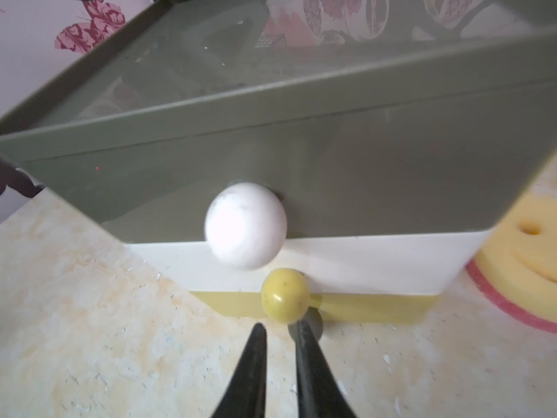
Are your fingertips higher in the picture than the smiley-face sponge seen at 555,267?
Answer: no
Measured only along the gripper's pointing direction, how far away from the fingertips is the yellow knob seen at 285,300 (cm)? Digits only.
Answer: 2.8
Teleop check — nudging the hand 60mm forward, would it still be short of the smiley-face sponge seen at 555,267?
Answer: yes
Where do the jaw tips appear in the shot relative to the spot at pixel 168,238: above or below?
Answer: below
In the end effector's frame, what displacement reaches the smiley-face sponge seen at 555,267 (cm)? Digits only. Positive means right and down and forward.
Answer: [20.4, 3.0, 7.6]
